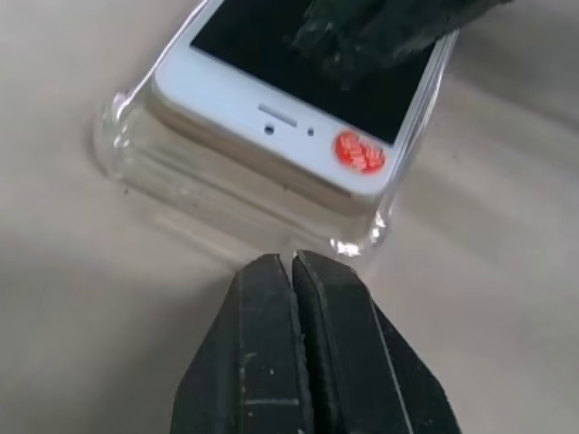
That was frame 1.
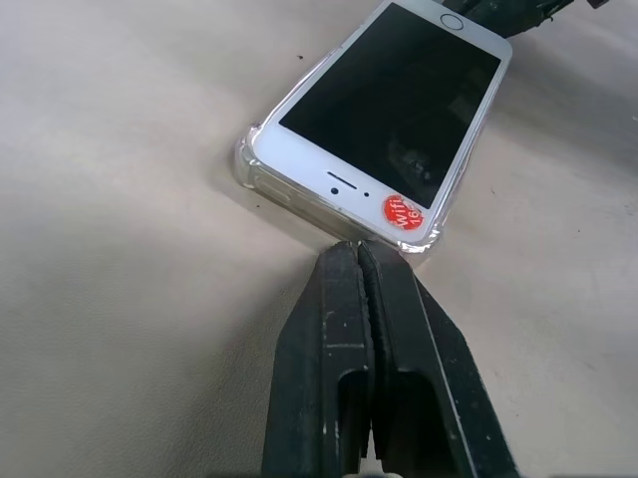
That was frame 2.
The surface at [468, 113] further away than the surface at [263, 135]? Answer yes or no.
yes
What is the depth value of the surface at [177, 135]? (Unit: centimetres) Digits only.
11
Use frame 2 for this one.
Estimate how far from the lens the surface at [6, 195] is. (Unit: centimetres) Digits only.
9
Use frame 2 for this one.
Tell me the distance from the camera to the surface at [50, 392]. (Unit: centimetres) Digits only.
8
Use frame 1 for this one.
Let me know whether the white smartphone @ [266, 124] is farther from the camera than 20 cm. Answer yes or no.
no
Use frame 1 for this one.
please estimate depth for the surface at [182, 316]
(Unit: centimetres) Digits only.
10
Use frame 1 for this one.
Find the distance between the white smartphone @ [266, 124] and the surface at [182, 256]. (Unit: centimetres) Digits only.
3
